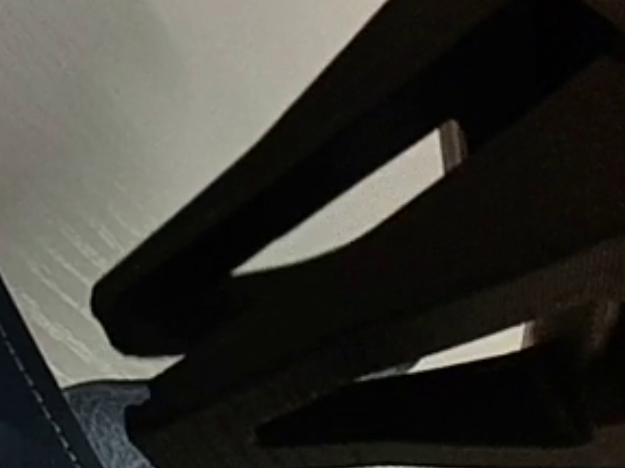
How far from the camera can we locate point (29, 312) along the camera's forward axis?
136 mm

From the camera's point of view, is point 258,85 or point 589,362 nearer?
point 589,362

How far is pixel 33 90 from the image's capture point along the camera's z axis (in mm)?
141

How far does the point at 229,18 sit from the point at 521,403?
0.445 ft

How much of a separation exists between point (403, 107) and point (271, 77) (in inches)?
4.70

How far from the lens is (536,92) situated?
0.354 ft

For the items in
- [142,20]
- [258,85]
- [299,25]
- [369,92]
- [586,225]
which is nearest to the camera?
[586,225]

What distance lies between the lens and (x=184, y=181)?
17.8 centimetres

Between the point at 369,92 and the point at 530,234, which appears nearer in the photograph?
the point at 530,234

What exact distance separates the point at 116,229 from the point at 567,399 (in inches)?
3.90

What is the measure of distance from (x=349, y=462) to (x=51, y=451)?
4.5 cm

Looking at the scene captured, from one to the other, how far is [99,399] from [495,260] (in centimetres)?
6.8

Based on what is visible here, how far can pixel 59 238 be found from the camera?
0.472 ft

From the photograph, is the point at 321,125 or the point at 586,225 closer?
the point at 586,225

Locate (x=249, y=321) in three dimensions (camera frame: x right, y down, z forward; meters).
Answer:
(-0.008, 0.011, 0.091)

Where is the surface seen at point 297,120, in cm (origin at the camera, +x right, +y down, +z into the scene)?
(-0.2, -1.6, 10.4)

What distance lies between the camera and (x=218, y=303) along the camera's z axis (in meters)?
0.112

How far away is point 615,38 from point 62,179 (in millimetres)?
108

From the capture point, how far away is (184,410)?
93 mm

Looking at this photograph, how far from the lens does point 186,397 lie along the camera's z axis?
93 millimetres

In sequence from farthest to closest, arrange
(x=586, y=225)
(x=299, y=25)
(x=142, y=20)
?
(x=299, y=25)
(x=142, y=20)
(x=586, y=225)

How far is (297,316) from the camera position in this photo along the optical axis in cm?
8.8

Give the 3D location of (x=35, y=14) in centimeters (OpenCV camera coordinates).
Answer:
(-5.7, -4.6, 14.2)
